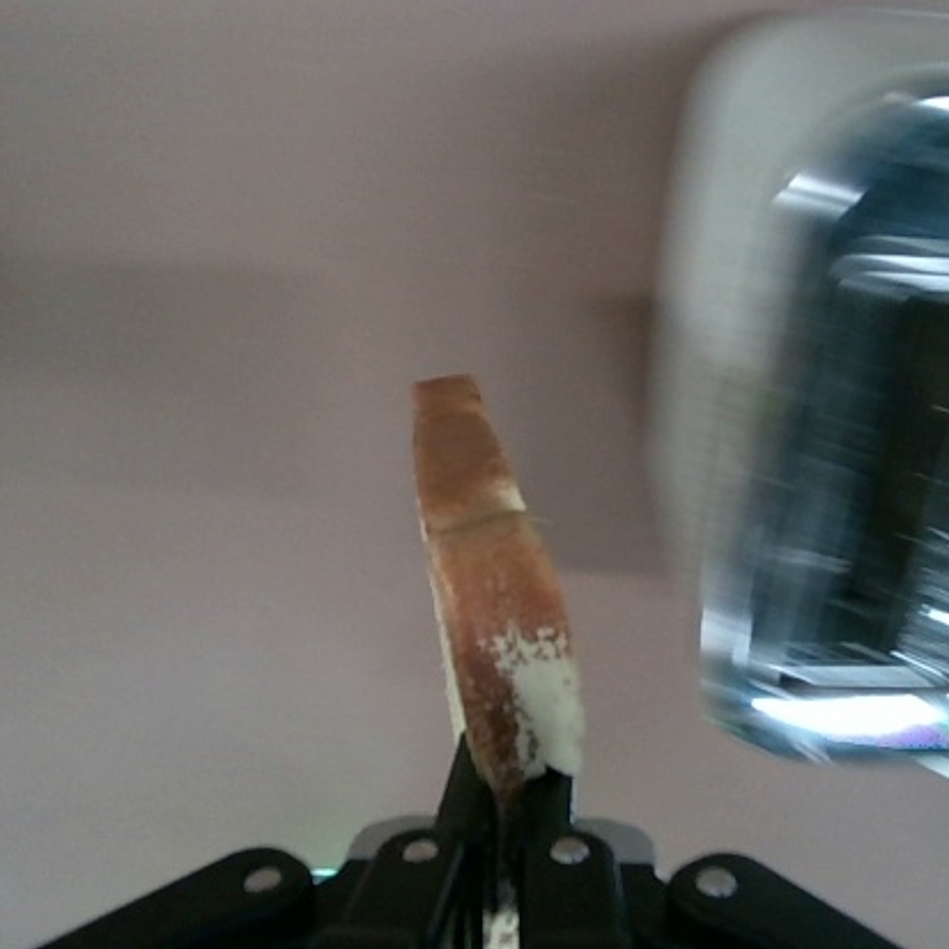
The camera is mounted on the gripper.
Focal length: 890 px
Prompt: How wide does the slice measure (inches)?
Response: 0.8

